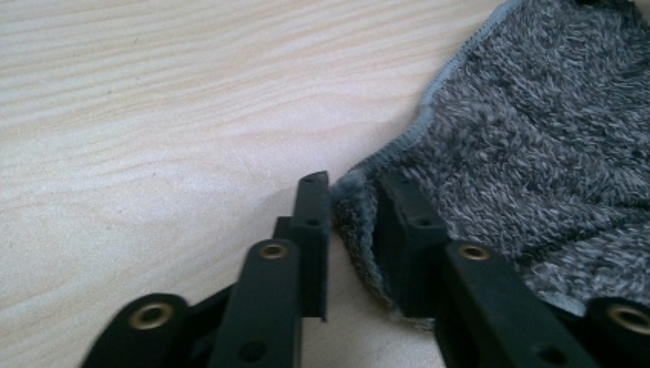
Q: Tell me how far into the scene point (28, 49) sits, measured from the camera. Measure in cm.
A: 13.0 cm
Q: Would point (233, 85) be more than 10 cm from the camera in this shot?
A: Yes
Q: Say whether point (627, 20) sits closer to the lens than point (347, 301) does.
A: No
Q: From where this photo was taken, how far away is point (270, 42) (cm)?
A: 15.1 cm
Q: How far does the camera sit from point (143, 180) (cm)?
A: 11.6 cm
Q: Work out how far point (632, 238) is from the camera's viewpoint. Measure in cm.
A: 11.3 cm
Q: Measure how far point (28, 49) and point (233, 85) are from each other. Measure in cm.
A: 8.0 cm
